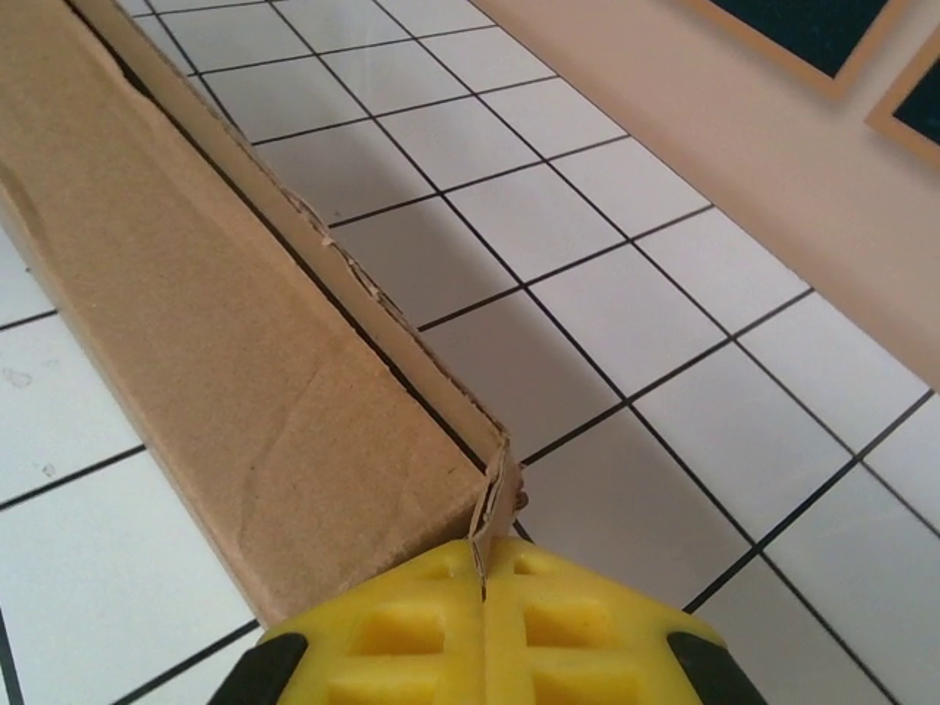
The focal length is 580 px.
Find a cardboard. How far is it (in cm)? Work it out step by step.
Position in the image: (325, 451)
Opposite edges: (104, 372), (325, 229)
Size in the image = √((325 − 104)² + (372 − 229)²) = 263 px
Actual size ≈ 5.3 cm
Depth = focal length × actual size / size in the image = 580 × 5.3 / 263 = 11.7 cm
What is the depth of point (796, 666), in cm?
26.2
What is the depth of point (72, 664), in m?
0.218
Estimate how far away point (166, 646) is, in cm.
22.7
